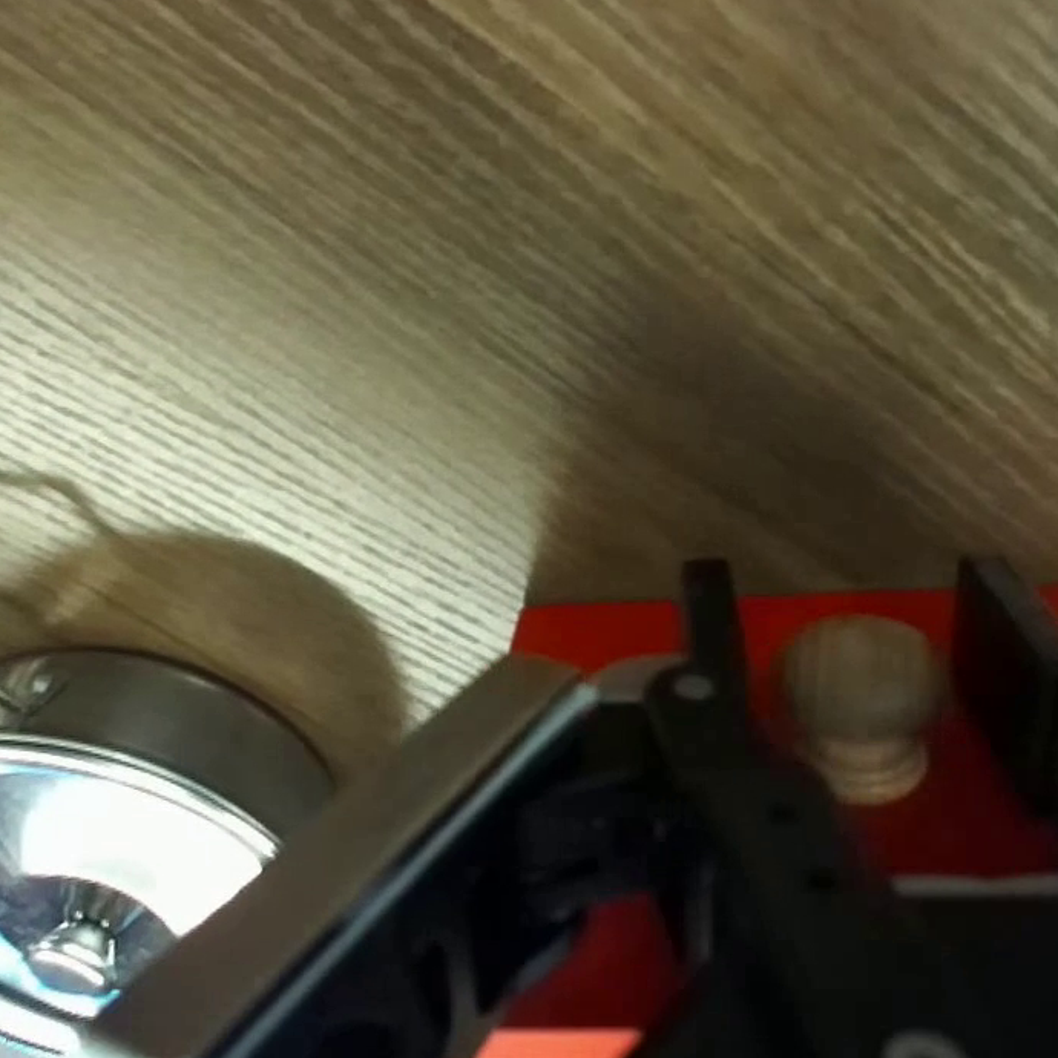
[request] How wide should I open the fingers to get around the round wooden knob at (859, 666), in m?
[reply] 0.023 m
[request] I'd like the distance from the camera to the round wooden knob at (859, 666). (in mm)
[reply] 167 mm
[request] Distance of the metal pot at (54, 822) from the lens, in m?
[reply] 0.205 m
